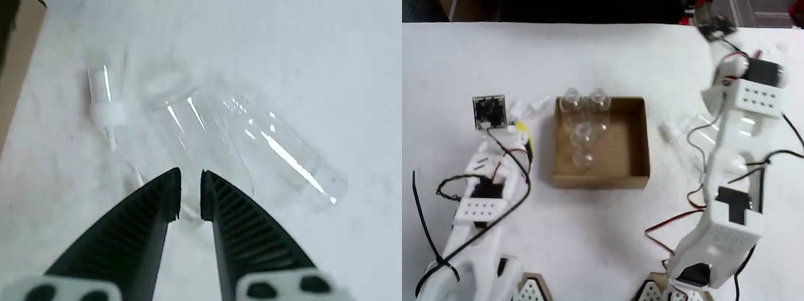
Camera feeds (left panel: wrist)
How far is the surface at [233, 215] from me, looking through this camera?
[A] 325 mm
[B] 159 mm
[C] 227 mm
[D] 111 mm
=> D
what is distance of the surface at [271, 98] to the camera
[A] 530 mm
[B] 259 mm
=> B
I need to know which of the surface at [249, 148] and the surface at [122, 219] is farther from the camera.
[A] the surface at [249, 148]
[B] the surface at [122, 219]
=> A
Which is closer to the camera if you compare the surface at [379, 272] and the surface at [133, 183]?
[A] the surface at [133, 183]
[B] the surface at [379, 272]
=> A
